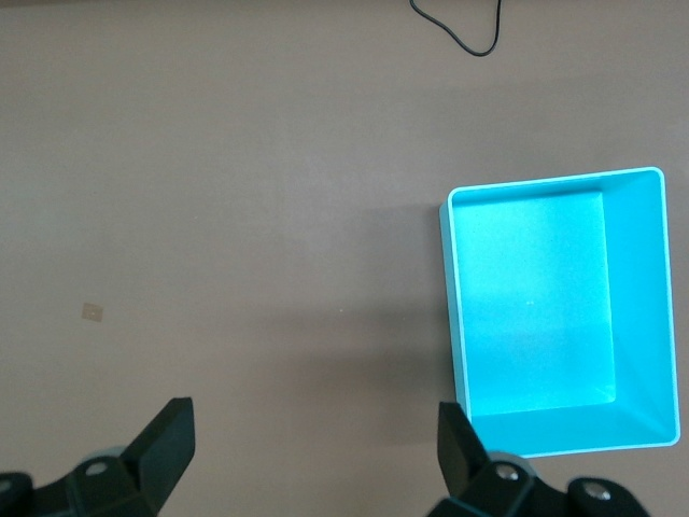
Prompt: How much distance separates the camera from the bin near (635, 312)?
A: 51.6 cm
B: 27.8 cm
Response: A: 51.6 cm

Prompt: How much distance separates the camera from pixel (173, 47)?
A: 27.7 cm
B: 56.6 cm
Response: B: 56.6 cm

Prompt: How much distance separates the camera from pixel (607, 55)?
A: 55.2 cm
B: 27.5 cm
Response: A: 55.2 cm

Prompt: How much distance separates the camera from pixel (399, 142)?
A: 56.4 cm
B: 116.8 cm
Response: A: 56.4 cm

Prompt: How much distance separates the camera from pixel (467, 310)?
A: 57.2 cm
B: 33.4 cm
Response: A: 57.2 cm

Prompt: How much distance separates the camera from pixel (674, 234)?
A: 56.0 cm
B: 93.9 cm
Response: A: 56.0 cm

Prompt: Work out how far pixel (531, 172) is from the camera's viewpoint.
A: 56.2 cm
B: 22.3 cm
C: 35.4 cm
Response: A: 56.2 cm

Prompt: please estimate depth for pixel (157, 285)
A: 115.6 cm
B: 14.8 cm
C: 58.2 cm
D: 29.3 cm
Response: C: 58.2 cm

